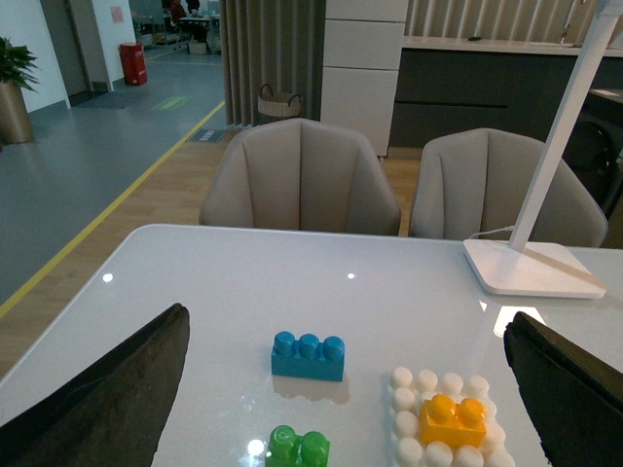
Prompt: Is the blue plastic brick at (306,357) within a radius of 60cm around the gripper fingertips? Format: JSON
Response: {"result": true}

